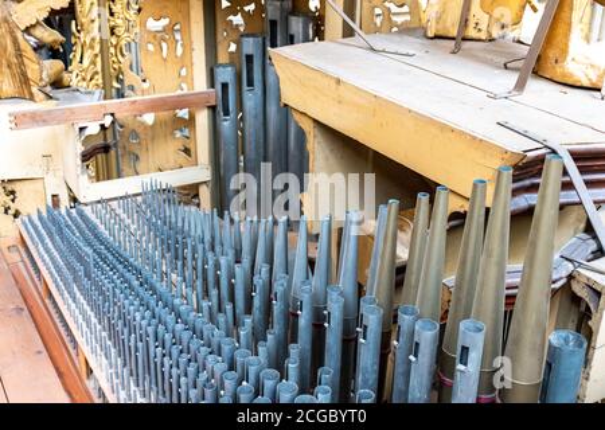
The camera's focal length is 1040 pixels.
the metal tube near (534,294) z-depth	2.60 m.
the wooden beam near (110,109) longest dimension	0.96 m.
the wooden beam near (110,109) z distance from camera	4.89 m.
